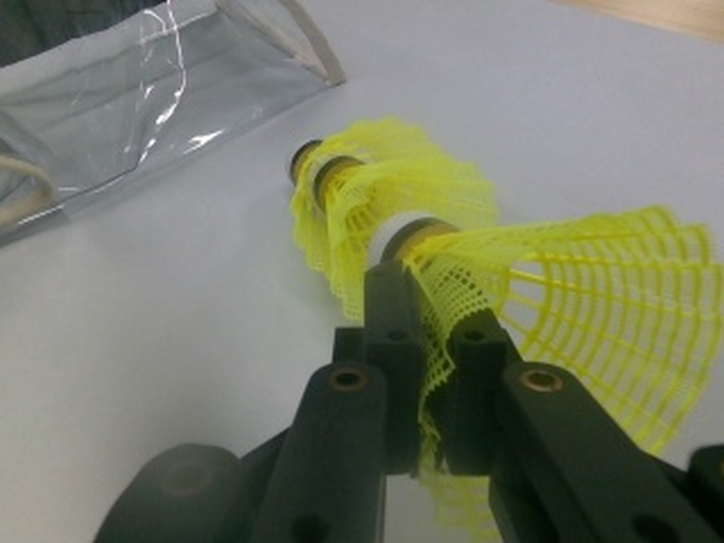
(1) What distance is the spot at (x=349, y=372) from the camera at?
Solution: about 0.07 m
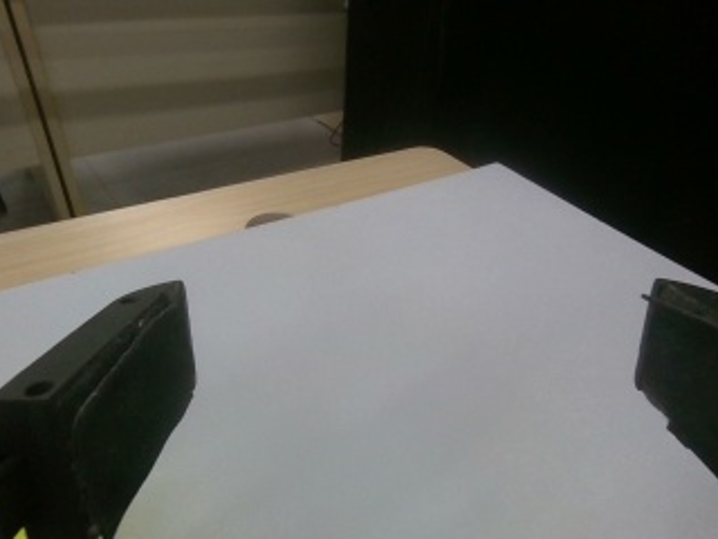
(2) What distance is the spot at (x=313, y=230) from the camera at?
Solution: about 0.38 m
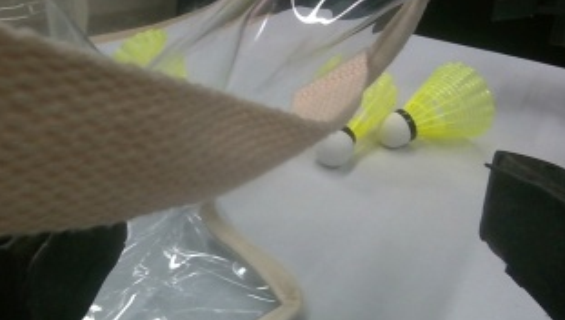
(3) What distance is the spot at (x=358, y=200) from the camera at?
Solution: about 0.25 m
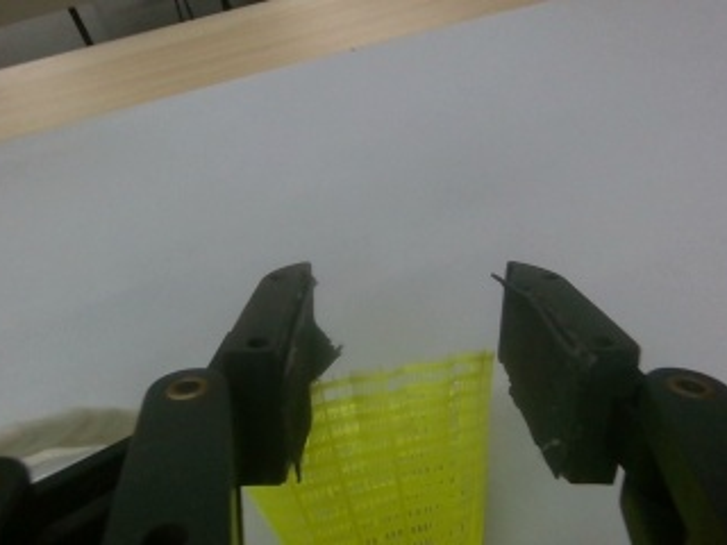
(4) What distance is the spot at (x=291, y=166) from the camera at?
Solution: about 0.20 m
